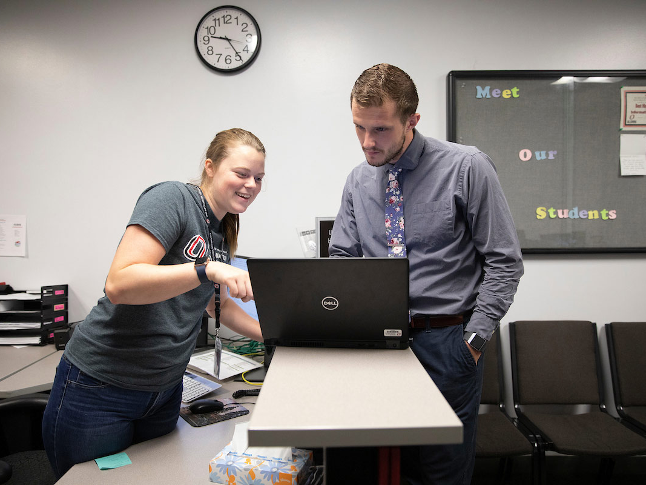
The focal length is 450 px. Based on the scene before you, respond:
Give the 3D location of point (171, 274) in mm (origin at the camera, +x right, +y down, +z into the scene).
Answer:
(-346, 74, 1037)

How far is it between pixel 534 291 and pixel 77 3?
3.07m

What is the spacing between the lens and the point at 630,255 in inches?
100

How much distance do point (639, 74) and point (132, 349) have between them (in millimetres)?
2848

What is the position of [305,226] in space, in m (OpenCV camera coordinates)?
(-0.10, -0.09, 2.64)

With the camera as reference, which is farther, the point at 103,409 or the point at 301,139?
the point at 301,139

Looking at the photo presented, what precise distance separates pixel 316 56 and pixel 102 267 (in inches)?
68.0

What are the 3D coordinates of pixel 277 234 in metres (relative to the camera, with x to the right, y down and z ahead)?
(-0.26, -0.05, 2.63)

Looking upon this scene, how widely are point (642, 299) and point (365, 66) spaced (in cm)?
207

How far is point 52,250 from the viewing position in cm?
263

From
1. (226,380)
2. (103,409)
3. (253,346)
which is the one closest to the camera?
(103,409)

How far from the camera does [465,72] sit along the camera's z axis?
248 cm

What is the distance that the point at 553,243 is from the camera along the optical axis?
2535 mm

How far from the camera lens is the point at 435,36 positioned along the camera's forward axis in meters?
2.55

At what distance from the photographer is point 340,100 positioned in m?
2.58

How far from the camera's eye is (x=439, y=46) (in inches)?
100

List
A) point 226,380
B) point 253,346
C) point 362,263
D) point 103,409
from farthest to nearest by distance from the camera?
point 253,346 → point 226,380 → point 103,409 → point 362,263

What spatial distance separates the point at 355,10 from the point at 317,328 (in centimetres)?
215

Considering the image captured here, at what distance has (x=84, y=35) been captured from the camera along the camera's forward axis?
2.57 meters

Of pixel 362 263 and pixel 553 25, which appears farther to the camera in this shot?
pixel 553 25

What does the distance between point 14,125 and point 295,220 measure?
1684 mm

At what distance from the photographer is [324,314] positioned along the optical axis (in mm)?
988

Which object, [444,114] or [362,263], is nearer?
[362,263]
